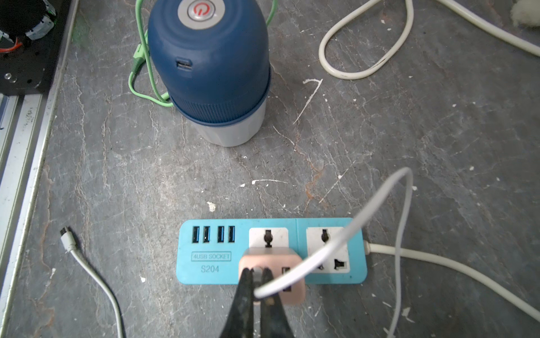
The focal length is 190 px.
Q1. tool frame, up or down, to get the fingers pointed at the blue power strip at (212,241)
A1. Down

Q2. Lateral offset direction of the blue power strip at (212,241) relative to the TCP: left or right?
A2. Left

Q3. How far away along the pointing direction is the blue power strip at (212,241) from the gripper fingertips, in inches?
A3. Roughly 2.2 inches

